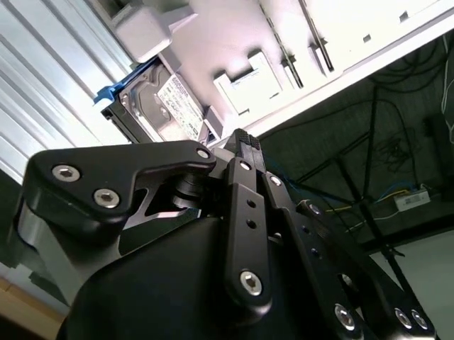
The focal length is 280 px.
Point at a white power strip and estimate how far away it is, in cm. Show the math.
Position in the image: (408, 201)
Edge pixels: (396, 204), (428, 196)
Size in pixels = √((428 - 396)² + (204 - 196)²) = 33 px
Real size ≈ 15.9 cm
Distance from the camera = focal length × real size / size in pixels = 280 × 15.9 / 33 = 134.9 cm
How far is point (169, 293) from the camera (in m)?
0.06
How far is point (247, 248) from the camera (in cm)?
7.5
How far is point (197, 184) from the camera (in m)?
0.11
